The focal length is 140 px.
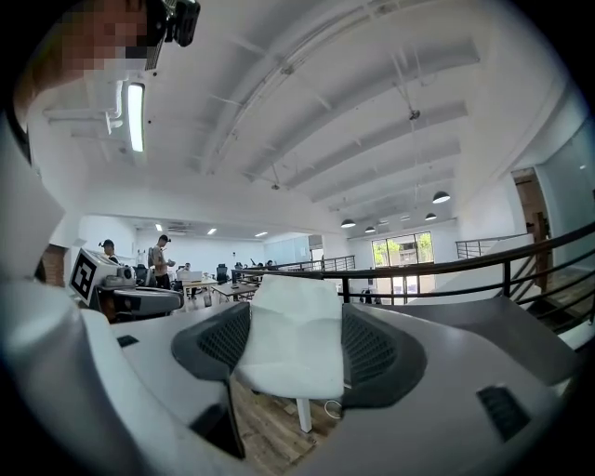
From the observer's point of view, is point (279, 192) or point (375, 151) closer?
point (375, 151)

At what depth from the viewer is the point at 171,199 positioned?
8.606ft

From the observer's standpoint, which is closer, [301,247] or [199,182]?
[199,182]

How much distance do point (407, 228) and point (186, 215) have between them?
857.4 centimetres

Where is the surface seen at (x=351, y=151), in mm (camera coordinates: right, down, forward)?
(1510, -2347, 3309)

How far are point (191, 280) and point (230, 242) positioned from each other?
13.730ft

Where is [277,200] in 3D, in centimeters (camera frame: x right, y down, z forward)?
(-65.6, -131.3, 482.6)

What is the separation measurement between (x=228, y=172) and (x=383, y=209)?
7117 mm

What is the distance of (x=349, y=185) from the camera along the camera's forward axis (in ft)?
16.25

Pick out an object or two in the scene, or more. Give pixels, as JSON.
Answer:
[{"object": "tissue", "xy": [290, 339]}]

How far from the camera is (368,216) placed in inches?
278.21

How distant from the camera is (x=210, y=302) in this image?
3468 mm

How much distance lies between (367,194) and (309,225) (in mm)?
2952

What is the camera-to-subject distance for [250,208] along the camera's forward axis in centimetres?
406.6

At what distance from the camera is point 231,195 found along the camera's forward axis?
12.169 feet

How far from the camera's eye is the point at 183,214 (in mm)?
2787

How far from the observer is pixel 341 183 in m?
5.12

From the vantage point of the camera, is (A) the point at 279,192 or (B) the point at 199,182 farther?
(A) the point at 279,192
